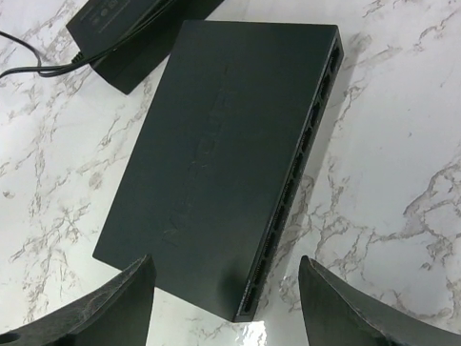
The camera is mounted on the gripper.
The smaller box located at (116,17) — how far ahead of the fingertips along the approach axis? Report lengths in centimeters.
18 cm
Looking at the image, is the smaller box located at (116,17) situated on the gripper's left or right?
left
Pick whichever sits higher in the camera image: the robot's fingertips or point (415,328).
the robot's fingertips
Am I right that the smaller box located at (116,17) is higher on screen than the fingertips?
yes
